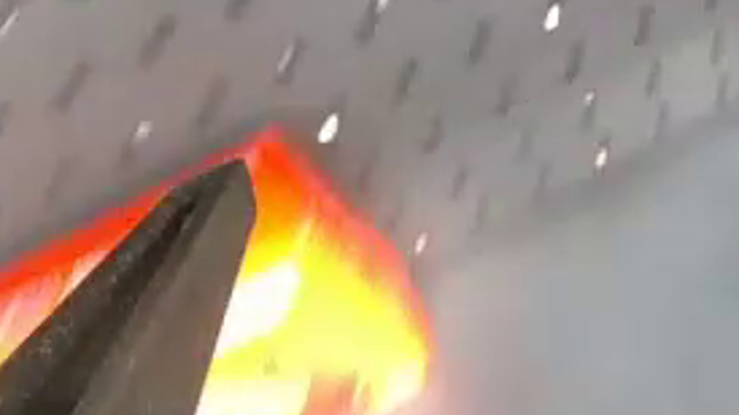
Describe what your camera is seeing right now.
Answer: A dark, pointed gripper finger is in front of a bright orange, yellow and white object, with a grey surface marked by rows of dark slots and a few white spots behind it.
Report the depth value at pixel (25,235). Answer in cm.
Answer: 25.8 cm
What depth does the camera see the point at (306,316) at (cm)?
Answer: 25.5 cm
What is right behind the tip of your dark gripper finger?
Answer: A bright orange and yellow object
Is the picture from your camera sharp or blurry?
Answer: It is blurry, with soft edges and smeared detail throughout.
how much deeper in the frame is pixel (451,138) than pixel (187,286)
Answer in cm.
Answer: 16.9 cm
What is the distance between the point at (306,316) and pixel (187,286), measured point to point (cm)?
Answer: 14.8 cm
